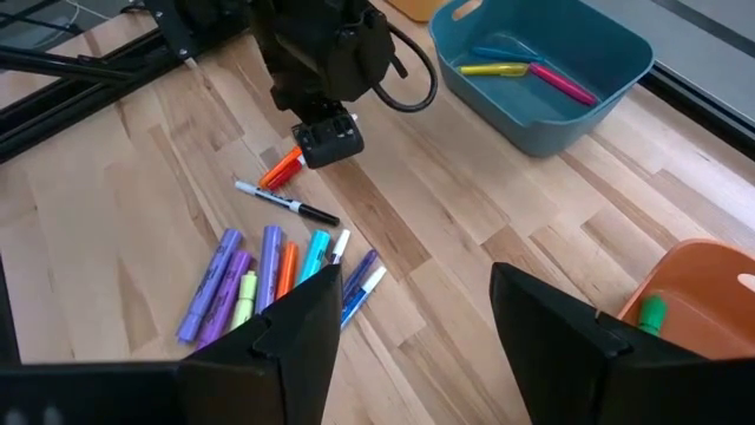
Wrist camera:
Should someone push the orange marker at (287, 273) leftward, as the camera sees it, to bring it within the gripper's reach?
no

In the camera image, the green marker at (654, 307) is present on which side of the orange marker at (287, 273): right or left?
right

Suppose the teal bin at (557, 30) and a cup placed at the exact middle of the image trade positions. Which way does the teal bin at (557, 30) travel, right or left?
left

